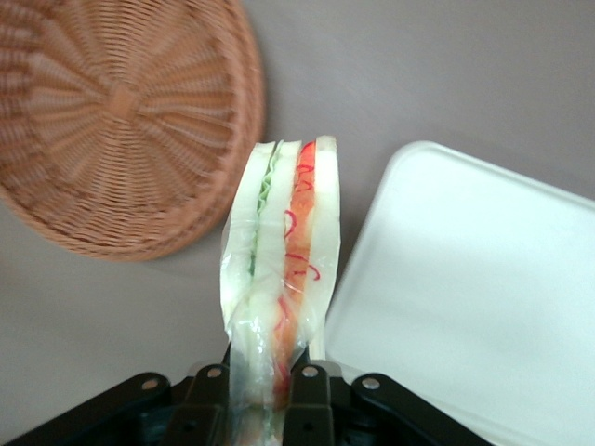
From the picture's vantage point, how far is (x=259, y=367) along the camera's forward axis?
0.124 meters

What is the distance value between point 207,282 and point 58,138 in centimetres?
21.2

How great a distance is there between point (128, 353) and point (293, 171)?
1.214 feet

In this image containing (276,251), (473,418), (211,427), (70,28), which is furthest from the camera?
(473,418)

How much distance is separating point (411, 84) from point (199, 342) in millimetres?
352

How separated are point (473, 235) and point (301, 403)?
0.305 m

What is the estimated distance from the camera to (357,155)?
349 millimetres

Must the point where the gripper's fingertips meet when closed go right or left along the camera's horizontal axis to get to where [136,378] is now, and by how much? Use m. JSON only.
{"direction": "left", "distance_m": 0.038}

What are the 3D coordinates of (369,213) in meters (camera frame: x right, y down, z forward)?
(0.068, -0.014, 0.355)

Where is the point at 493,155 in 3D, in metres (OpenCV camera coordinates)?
(0.179, -0.067, 0.333)

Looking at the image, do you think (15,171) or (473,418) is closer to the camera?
(15,171)

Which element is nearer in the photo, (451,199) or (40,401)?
(451,199)

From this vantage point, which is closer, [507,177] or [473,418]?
[507,177]

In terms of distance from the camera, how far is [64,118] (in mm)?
362

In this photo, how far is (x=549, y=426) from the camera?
38.0 cm

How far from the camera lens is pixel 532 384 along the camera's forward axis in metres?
0.372

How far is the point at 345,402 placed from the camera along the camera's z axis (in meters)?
0.108

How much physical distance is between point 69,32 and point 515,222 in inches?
18.26

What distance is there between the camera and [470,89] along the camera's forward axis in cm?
32.4

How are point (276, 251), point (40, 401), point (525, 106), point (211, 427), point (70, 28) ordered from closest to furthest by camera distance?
point (211, 427), point (276, 251), point (525, 106), point (70, 28), point (40, 401)

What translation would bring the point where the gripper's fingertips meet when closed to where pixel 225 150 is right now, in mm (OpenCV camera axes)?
(-60, -126, 183)

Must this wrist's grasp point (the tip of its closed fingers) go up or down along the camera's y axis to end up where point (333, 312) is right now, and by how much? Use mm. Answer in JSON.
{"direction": "down", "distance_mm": 37}

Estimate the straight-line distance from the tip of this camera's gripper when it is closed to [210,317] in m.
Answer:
0.261

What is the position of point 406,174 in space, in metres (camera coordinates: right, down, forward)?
(0.102, -0.051, 0.344)

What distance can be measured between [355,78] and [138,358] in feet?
1.293

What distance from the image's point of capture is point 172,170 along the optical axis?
1.176 ft

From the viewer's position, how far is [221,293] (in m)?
0.141
